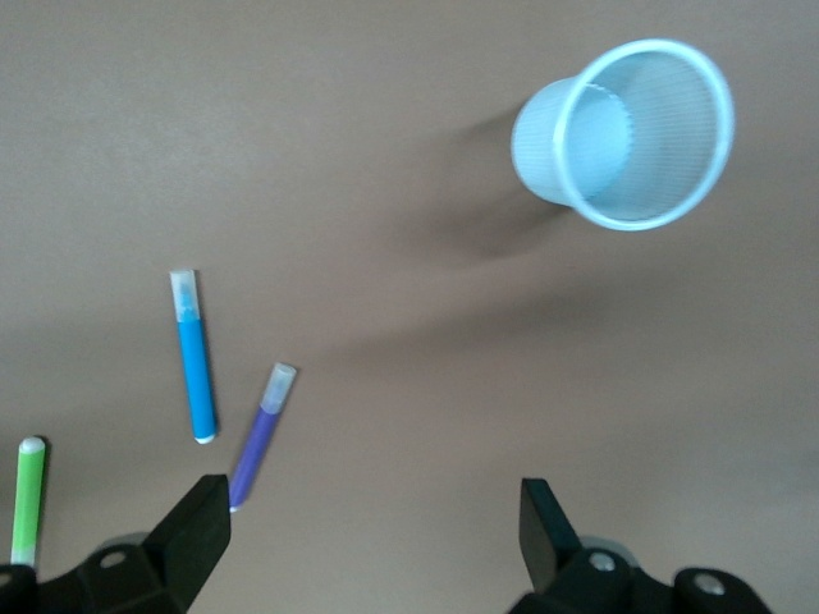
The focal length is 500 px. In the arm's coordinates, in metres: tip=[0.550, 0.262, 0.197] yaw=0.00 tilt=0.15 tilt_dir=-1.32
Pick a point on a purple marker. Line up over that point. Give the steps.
Purple marker: at (261, 435)
Going straight down, the gripper lands at: (383, 315)
Error right in the image ≈ -0.096 m
Error up in the image ≈ -0.091 m
Image right, in the arm's axes = (cos(yaw), sin(yaw)) = (cos(0.00), sin(0.00)) = (1.000, 0.000)
Image up, in the arm's axes = (-sin(yaw), cos(yaw)) = (0.000, 1.000)
Move = error right × image right + error up × image up = -0.096 × (1.000, 0.000) + (-0.091) × (0.000, 1.000) = (-0.096, -0.091) m
Target = tip + move = (0.550, 0.262) + (-0.096, -0.091) = (0.454, 0.171) m
Length of the move = √((-0.096)² + (-0.091)²) = 0.132 m
Lined up to begin with (within 0.02 m)? 0.132 ≥ 0.02, so no
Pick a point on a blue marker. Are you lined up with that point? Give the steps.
Blue marker: at (192, 357)
Going straight down, the gripper lands at: (383, 315)
Error right in the image ≈ -0.138 m
Error up in the image ≈ -0.025 m
Image right, in the arm's axes = (cos(yaw), sin(yaw)) = (cos(0.00), sin(0.00)) = (1.000, 0.000)
Image up, in the arm's axes = (-sin(yaw), cos(yaw)) = (0.000, 1.000)
Move = error right × image right + error up × image up = -0.138 × (1.000, 0.000) + (-0.025) × (0.000, 1.000) = (-0.138, -0.025) m
Target = tip + move = (0.550, 0.262) + (-0.138, -0.025) = (0.412, 0.237) m
Length of the move = √((-0.138)² + (-0.025)²) = 0.140 m
Lined up (within 0.02 m)? 0.140 ≥ 0.02, so no
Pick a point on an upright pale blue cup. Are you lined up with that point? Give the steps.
Upright pale blue cup: at (626, 134)
Going straight down, the gripper lands at: (383, 315)
Error right in the image ≈ 0.167 m
Error up in the image ≈ 0.126 m
Image right, in the arm's axes = (cos(yaw), sin(yaw)) = (cos(0.00), sin(0.00)) = (1.000, 0.000)
Image up, in the arm's axes = (-sin(yaw), cos(yaw)) = (0.000, 1.000)
Move = error right × image right + error up × image up = 0.167 × (1.000, 0.000) + 0.126 × (0.000, 1.000) = (0.167, 0.126) m
Target = tip + move = (0.550, 0.262) + (0.167, 0.126) = (0.717, 0.388) m
Length of the move = √(0.167² + 0.126²) = 0.209 m
Lined up (within 0.02 m)? 0.209 ≥ 0.02, so no
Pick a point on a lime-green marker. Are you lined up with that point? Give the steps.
Lime-green marker: at (24, 499)
Going straight down, the gripper lands at: (383, 315)
Error right in the image ≈ -0.283 m
Error up in the image ≈ -0.140 m
Image right, in the arm's axes = (cos(yaw), sin(yaw)) = (cos(0.00), sin(0.00)) = (1.000, 0.000)
Image up, in the arm's axes = (-sin(yaw), cos(yaw)) = (0.000, 1.000)
Move = error right × image right + error up × image up = -0.283 × (1.000, 0.000) + (-0.140) × (0.000, 1.000) = (-0.283, -0.140) m
Target = tip + move = (0.550, 0.262) + (-0.283, -0.140) = (0.267, 0.122) m
Length of the move = √((-0.283)² + (-0.140)²) = 0.316 m
Lined up (within 0.02 m)? 0.316 ≥ 0.02, so no
